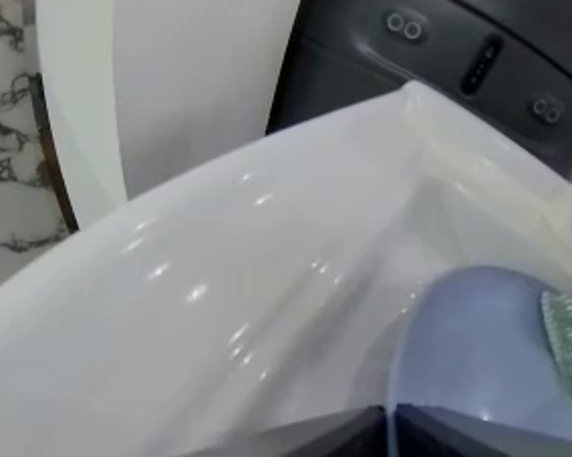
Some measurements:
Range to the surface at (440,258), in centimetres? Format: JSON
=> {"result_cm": 21.8}
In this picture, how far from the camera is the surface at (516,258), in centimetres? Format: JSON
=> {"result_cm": 19.0}
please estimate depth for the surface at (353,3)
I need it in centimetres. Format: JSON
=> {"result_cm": 35.9}
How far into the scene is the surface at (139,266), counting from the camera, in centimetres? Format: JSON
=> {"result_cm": 8.9}
